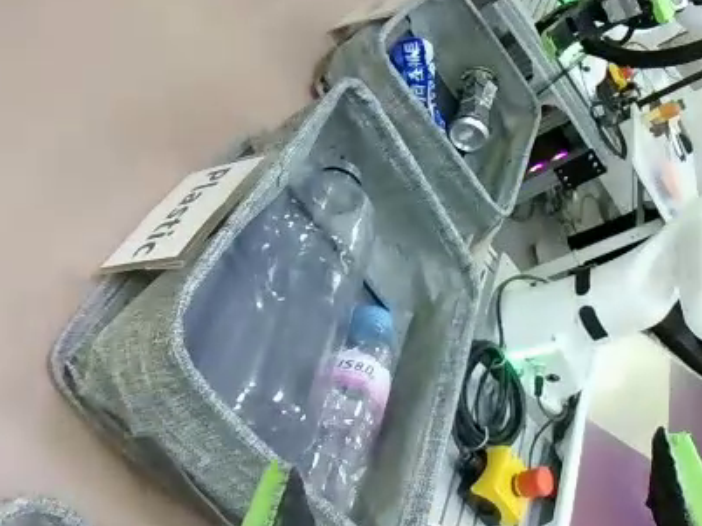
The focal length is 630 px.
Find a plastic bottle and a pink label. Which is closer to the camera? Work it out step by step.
Plastic bottle: pixel (334, 463), depth ≈ 38.9 cm
Pink label: pixel (358, 371), depth ≈ 43.1 cm
Depths: 38.9 < 43.1
Answer: plastic bottle
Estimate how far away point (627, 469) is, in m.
0.995
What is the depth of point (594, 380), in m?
1.066
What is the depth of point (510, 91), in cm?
81.0
